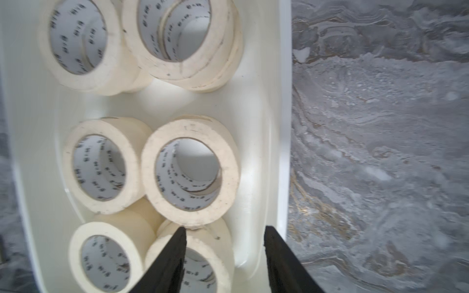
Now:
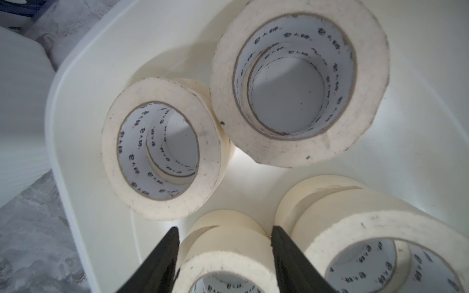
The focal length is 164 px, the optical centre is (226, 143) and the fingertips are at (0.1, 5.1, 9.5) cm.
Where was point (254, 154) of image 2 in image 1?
[139, 60]
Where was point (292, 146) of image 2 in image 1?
[161, 64]
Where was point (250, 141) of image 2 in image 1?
[139, 51]
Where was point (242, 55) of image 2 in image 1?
out of view
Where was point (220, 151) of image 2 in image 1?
[118, 51]
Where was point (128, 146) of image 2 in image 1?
[63, 28]
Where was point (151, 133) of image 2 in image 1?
[91, 32]
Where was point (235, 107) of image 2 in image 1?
[135, 22]
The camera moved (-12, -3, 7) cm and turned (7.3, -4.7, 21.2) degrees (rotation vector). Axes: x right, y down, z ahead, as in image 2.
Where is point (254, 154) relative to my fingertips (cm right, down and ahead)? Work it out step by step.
In image 1: (139, 60)
Lens distortion: small
Without the rotation = (139, 60) rotated by (-7.3, 4.7, -21.2) degrees = (140, 118)
Shift in x = 140 - 254 = -114 px
Pixels from centre = 140 - 226 = -86 px
Depth = (focal length × move right - pixels from centre × move ahead) / shift = (164 × (-12) - (-86) × 7) / (-114) = (-1968 - (-602)) / (-114) = -1366 / (-114) = 12.0 cm
Right of the camera = (x - centre x) × depth / focal length = (254 - 226) × 12.0 / 164 = 2.0 cm
Down from the camera = (y - centre y) × depth / focal length = (154 - 143) × 12.0 / 164 = 0.8 cm
From the fingertips = (right, down, depth) - fingertips = (2.0, 0.8, 12.0) - (0.1, 5.1, 9.5) = (1.9, -4.3, 2.5) cm
If I closed now, would that point be between the fingertips? no
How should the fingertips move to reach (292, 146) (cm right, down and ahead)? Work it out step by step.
In image 1: (161, 64)
Lens distortion: small
Without the rotation = (161, 64) rotated by (-7.3, 4.7, -21.2) degrees = (160, 114)
Shift in x = 160 - 292 = -132 px
Pixels from centre = 160 - 226 = -66 px
Depth = (focal length × move right - pixels from centre × move ahead) / shift = (164 × (-12) - (-66) × 7) / (-132) = (-1968 - (-462)) / (-132) = -1506 / (-132) = 11.4 cm
Right of the camera = (x - centre x) × depth / focal length = (292 - 226) × 11.4 / 164 = 4.6 cm
Down from the camera = (y - centre y) × depth / focal length = (146 - 143) × 11.4 / 164 = 0.2 cm
From the fingertips = (right, down, depth) - fingertips = (4.6, 0.2, 11.4) - (0.1, 5.1, 9.5) = (4.5, -4.9, 1.9) cm
If I closed now, would that point be between the fingertips? no
